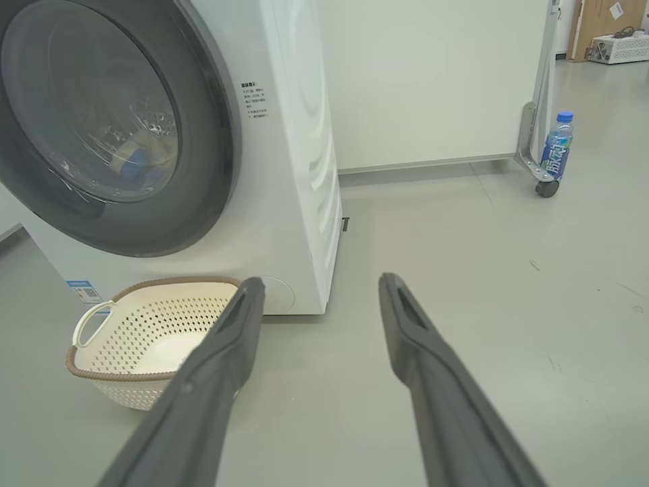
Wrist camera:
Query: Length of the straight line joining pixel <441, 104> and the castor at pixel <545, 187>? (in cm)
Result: 42.1 centimeters
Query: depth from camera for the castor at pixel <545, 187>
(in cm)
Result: 104.4 centimeters
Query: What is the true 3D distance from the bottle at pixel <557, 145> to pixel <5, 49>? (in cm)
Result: 134.7 centimeters
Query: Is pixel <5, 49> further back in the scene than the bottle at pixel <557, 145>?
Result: No
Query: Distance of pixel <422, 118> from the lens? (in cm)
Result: 114.7 centimeters
